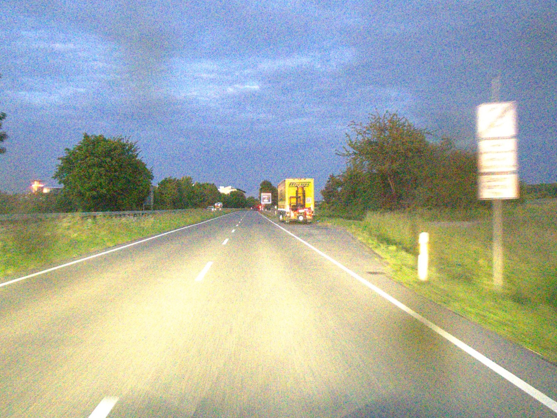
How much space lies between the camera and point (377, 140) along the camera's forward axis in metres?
55.0

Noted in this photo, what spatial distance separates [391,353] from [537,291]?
19.7ft

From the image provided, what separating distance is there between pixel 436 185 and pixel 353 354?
4476 cm

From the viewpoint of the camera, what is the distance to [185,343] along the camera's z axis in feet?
21.9

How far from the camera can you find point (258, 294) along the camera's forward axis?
1049cm

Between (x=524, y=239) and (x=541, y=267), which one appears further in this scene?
(x=524, y=239)

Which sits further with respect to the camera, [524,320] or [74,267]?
[74,267]

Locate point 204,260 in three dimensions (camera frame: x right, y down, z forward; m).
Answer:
(-2.17, 1.44, 17.04)

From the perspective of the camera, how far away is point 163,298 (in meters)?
9.82

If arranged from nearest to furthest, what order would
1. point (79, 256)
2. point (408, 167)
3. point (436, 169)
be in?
point (79, 256), point (436, 169), point (408, 167)

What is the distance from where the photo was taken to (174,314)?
8.41m

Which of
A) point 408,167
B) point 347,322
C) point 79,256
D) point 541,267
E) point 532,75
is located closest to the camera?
point 347,322

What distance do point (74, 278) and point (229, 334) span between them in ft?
21.3

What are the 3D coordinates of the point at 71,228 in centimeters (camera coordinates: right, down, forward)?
(-767, 70, 2155)

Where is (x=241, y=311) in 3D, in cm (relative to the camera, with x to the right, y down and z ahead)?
(-55, 146, 874)

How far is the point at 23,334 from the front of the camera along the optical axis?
23.0 feet

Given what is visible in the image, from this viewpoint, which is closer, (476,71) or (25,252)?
(476,71)

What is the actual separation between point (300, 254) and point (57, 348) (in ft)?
44.4

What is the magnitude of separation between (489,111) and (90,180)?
7117 centimetres

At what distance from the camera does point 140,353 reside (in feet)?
20.4

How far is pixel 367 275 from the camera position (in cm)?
1350

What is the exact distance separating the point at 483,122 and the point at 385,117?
46.3 meters

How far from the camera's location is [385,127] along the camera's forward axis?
56402mm
